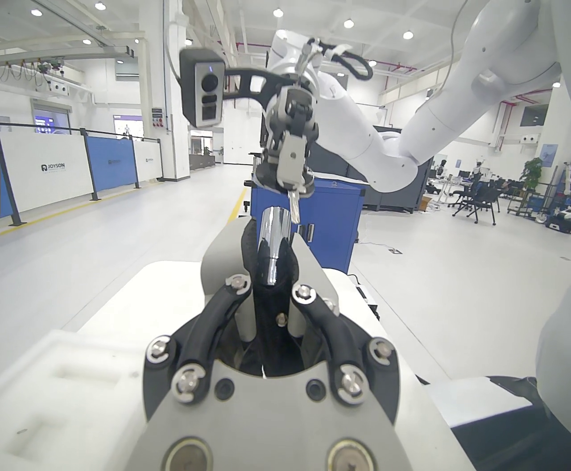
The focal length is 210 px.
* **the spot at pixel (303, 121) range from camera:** 19.4 cm
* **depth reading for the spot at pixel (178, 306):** 46.6 cm
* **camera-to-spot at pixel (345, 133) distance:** 36.2 cm
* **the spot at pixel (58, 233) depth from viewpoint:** 224.1 cm
